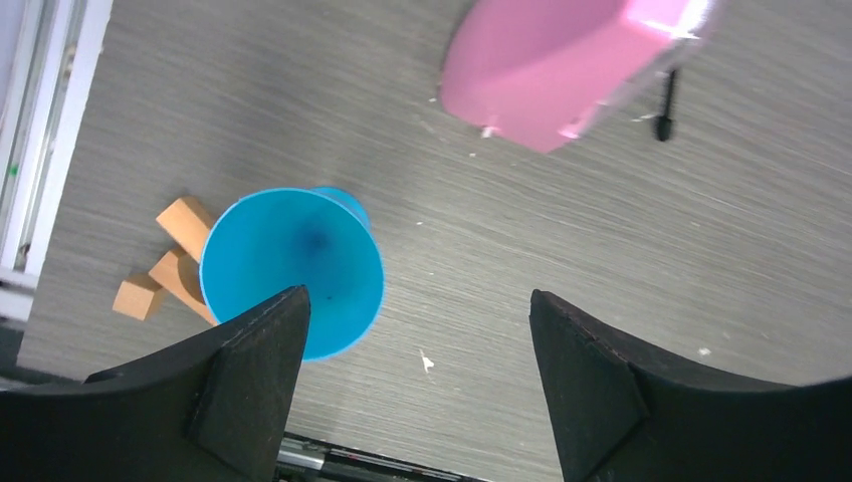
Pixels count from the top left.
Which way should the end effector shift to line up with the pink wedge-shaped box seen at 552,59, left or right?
right
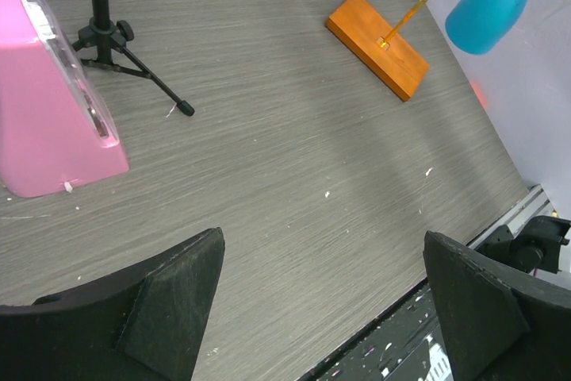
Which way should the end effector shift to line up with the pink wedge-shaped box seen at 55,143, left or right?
left
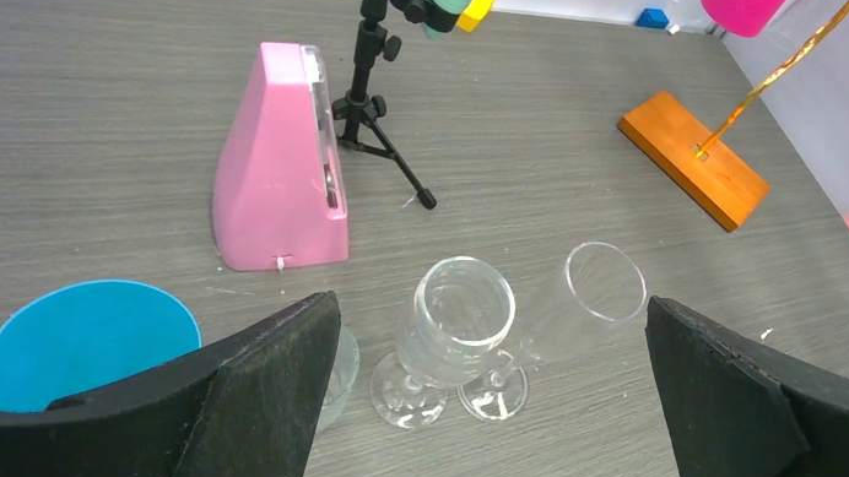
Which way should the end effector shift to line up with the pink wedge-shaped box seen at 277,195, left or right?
left
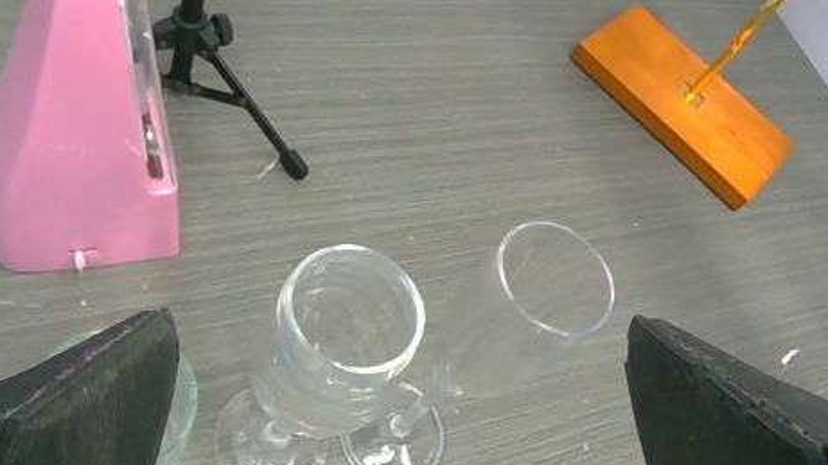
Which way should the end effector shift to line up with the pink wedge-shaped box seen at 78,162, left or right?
left
